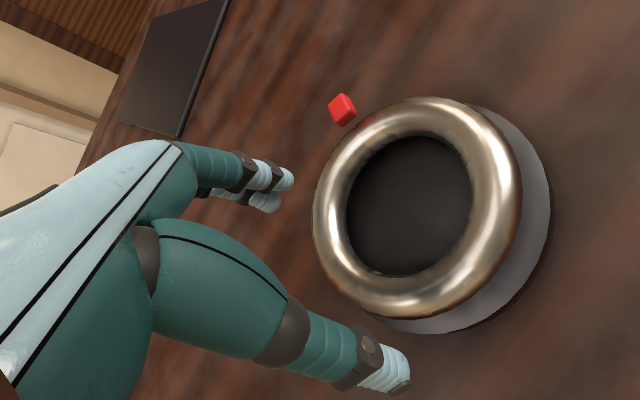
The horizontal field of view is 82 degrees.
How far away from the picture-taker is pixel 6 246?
0.186 ft

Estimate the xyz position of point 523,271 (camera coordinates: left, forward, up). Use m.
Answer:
(-0.077, 0.139, -0.027)

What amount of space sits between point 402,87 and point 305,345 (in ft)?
0.562

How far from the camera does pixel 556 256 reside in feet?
0.479

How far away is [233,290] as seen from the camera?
79 mm

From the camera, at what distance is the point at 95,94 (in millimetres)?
2185

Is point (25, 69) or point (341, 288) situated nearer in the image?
point (341, 288)

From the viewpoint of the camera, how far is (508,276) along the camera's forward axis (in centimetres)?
14.1

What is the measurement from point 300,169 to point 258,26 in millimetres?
179

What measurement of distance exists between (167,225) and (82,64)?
2516 millimetres

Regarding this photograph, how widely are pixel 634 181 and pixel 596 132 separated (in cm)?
2.4

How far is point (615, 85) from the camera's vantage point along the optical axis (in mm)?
147

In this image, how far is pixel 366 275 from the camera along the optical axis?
16.0 cm

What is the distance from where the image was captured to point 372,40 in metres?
0.245

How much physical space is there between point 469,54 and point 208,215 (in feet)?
0.795

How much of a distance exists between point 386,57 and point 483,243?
150 mm

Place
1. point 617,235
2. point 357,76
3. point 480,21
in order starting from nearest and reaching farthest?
point 617,235 → point 480,21 → point 357,76

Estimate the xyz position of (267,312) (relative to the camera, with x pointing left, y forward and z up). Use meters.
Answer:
(0.012, 0.085, -0.026)

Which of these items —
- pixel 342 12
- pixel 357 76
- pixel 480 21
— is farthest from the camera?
pixel 342 12

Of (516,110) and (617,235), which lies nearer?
(617,235)

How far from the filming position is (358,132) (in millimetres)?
181

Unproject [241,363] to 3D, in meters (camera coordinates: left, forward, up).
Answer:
(0.054, 0.252, -0.113)
